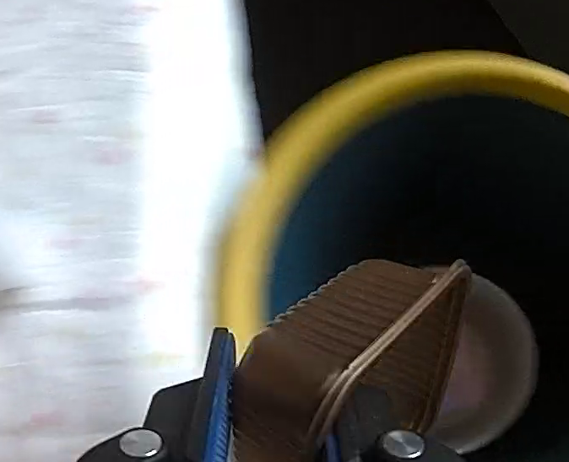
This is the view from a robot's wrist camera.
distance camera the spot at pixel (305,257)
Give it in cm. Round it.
That's 29cm.

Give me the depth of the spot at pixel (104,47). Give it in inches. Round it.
About 9in from the camera.

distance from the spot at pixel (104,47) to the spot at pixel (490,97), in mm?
Approximately 200mm.

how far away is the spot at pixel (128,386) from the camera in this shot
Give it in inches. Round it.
I'd say 7in.

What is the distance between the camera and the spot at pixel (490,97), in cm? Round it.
Its depth is about 25cm.

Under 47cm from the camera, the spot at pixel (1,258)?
yes

